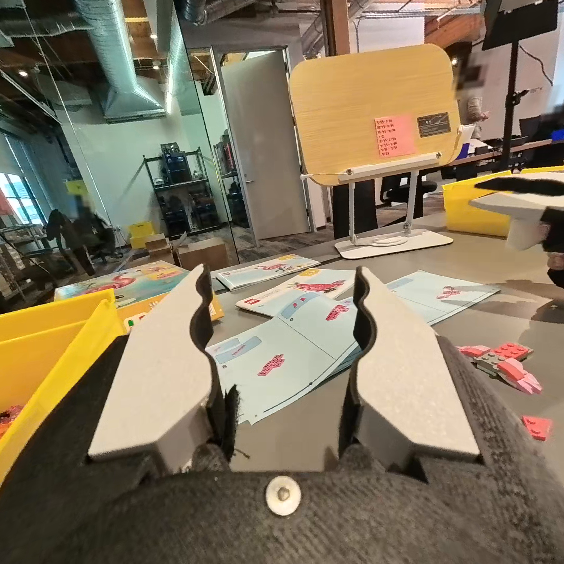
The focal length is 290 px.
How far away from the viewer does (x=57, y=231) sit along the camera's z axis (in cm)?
315.5

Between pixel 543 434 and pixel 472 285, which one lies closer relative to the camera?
pixel 543 434

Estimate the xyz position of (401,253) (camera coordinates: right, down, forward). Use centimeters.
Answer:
(24.1, -5.6, 57.9)

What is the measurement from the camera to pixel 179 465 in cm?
6.5

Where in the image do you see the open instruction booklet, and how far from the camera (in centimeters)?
[300, 348], 30.2 centimeters

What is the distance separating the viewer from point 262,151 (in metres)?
4.31

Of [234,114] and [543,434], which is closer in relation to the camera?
[543,434]

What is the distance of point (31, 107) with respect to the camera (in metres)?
5.04

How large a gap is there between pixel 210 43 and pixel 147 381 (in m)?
4.44

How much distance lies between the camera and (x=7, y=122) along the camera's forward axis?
16.555 ft

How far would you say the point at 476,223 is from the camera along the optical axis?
0.61 metres

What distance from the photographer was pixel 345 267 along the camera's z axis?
22.16 inches

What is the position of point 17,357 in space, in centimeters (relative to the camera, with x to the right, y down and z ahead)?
(-25.6, 7.4, 28.4)

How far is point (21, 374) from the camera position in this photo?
28.8 cm

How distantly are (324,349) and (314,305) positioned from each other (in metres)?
0.07

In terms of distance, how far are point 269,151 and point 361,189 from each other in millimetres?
1812

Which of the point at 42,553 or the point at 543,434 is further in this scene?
the point at 543,434

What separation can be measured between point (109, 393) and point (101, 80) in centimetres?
664.8

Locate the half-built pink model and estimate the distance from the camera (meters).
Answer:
(502,363), 0.227 meters
